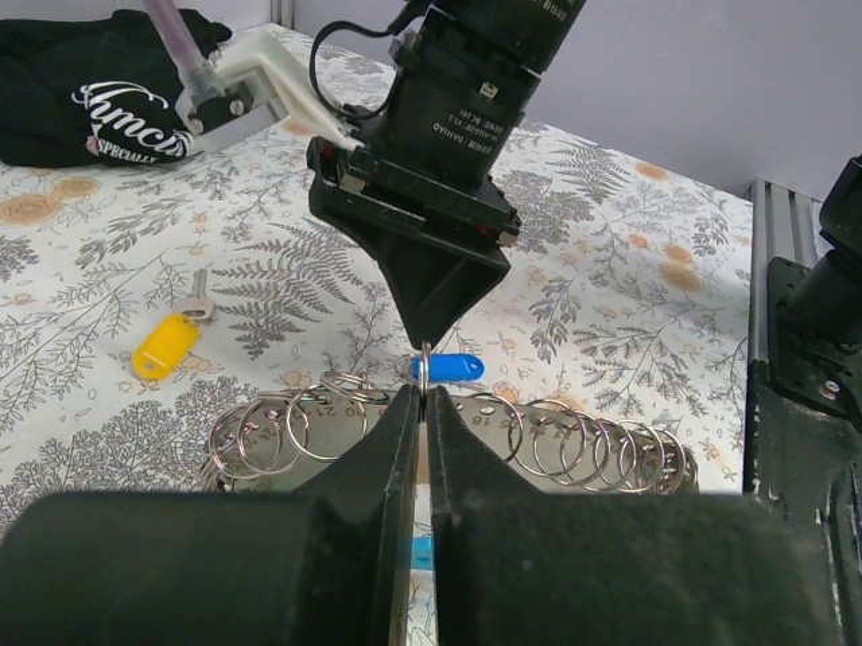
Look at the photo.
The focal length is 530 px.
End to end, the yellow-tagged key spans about 0.045 meters.
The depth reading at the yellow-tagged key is 0.305 meters.
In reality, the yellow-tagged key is 0.023 meters wide.
